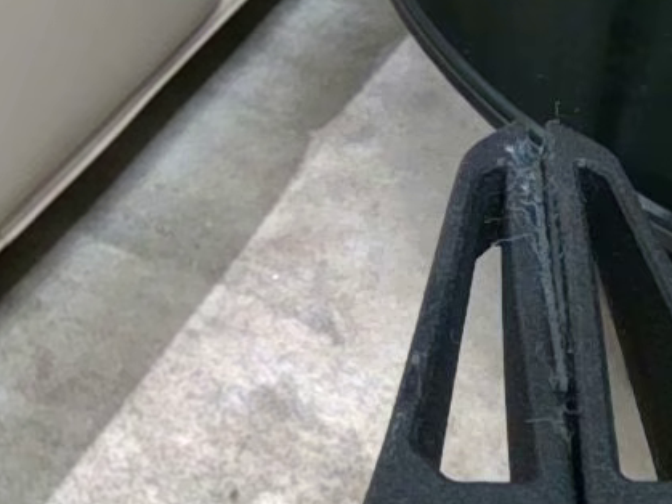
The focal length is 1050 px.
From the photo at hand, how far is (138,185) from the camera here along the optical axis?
117.5 cm

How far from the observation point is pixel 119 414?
0.964m

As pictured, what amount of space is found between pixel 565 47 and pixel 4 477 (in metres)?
0.626

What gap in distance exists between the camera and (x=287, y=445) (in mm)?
926

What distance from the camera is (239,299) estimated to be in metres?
1.046

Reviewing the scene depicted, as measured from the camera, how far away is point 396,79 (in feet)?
4.141

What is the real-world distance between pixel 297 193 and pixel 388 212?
0.105 metres

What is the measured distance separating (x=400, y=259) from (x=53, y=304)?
345 mm

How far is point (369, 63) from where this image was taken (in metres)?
1.290

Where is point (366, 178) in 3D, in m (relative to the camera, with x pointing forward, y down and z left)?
(1.145, -0.078, -0.034)

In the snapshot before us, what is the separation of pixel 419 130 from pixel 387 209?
0.126 metres

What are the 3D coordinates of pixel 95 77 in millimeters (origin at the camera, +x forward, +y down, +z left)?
(986, -160, 220)

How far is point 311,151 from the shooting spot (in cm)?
118.5

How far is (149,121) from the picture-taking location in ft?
4.099

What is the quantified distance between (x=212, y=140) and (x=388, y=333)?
0.354 metres

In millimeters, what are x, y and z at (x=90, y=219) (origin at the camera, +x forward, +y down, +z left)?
(1146, -34, 260)

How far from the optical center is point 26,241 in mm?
1131
